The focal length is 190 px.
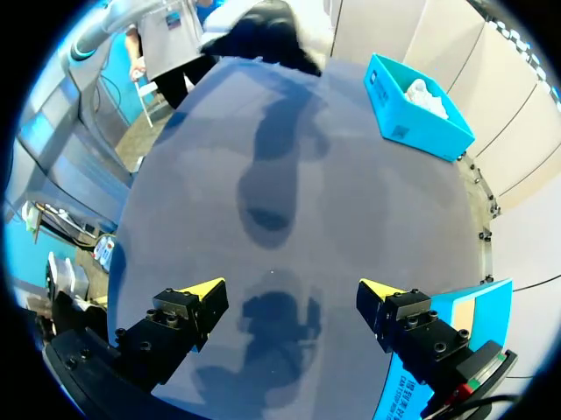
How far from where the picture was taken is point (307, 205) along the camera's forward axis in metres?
0.345

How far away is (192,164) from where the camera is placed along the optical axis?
1.207 ft

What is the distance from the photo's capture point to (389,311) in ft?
0.216

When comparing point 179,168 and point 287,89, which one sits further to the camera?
point 287,89

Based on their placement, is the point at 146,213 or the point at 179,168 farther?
the point at 179,168

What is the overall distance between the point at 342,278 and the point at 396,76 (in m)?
0.776

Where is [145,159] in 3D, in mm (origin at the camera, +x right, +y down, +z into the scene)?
(-402, -152, 369)

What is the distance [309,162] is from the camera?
0.382 metres

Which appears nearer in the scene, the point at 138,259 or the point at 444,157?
the point at 138,259

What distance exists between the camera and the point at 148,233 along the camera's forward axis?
304 millimetres

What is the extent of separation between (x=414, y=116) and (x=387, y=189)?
210 mm

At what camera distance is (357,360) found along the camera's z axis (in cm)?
24.4

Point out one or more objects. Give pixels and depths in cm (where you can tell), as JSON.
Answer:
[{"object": "shoe", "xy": [263, 23]}, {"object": "box", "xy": [415, 118], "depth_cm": 33.8}]

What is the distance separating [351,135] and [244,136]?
0.265m

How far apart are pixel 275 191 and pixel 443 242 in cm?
41.1

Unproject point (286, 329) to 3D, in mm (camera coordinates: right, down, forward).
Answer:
(-11, 190, 264)

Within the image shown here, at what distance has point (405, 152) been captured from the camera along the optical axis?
1.378ft

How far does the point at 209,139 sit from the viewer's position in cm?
39.6
